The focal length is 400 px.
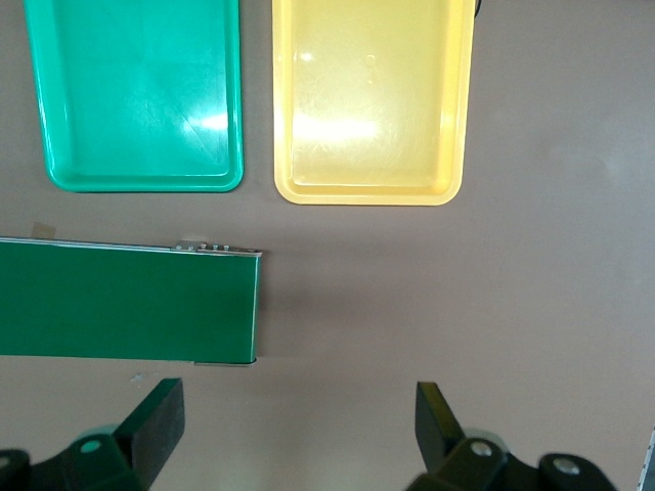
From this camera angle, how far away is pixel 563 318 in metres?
0.647

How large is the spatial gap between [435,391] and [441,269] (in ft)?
1.613

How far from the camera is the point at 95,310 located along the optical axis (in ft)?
1.651

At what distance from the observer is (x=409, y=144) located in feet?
1.872

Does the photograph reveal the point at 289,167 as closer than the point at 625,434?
Yes

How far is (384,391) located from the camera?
641 mm

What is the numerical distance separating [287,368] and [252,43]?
47.2 centimetres

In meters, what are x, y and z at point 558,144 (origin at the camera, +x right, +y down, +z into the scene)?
(0.343, -0.154, 0.591)

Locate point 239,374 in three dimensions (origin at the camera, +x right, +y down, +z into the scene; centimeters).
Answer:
(-14.0, 19.8, 61.2)

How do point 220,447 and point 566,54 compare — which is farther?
point 220,447

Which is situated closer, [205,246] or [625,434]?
[205,246]

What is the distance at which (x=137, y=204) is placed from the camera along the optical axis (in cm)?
55.0

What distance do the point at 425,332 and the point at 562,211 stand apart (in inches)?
11.23

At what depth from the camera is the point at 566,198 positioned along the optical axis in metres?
0.608

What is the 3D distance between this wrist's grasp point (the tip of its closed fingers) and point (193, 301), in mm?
389

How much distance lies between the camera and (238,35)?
50.9cm

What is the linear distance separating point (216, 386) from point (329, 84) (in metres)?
0.478

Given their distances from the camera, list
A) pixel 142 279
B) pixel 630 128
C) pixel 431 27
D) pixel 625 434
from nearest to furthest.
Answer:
pixel 142 279 < pixel 431 27 < pixel 630 128 < pixel 625 434

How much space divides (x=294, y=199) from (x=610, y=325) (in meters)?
0.567

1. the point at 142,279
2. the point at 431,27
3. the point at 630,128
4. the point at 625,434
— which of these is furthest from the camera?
the point at 625,434

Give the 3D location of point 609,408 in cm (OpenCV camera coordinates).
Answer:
(49.1, 28.4, 69.0)

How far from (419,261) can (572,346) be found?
31.2cm

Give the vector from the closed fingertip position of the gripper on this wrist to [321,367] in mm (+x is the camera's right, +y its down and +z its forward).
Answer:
(-2, 130, 458)

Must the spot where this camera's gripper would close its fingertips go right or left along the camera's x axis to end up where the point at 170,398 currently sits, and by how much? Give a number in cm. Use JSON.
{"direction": "left", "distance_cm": 4.5}

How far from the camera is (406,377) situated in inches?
25.19

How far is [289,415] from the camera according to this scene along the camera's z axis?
63.3 centimetres

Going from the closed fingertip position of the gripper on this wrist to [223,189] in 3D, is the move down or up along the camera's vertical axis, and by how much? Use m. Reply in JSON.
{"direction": "up", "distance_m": 0.138}
